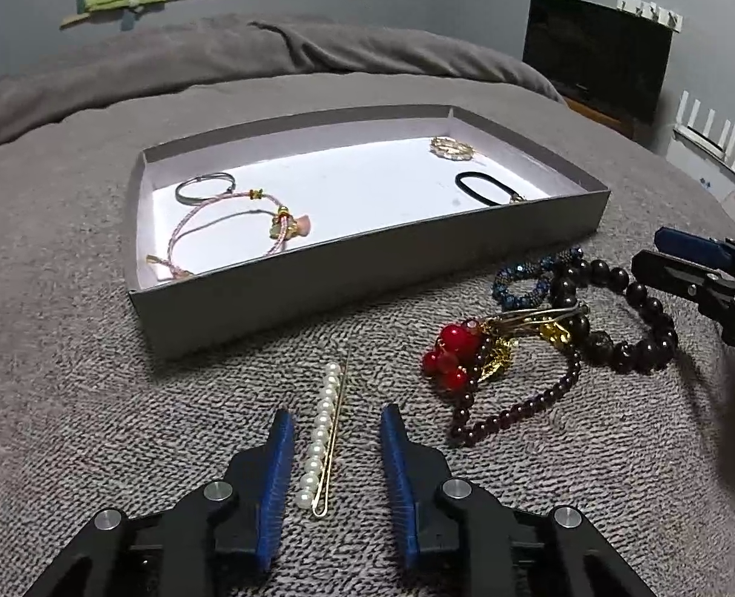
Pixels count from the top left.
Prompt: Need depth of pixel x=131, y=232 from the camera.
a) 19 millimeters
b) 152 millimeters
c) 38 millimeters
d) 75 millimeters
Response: b) 152 millimeters

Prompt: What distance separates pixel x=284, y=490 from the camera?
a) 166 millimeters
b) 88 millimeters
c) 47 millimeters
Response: b) 88 millimeters

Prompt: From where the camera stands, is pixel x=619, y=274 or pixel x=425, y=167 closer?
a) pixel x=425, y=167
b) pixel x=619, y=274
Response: b) pixel x=619, y=274

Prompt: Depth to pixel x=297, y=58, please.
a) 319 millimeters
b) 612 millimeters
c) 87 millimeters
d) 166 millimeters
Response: b) 612 millimeters

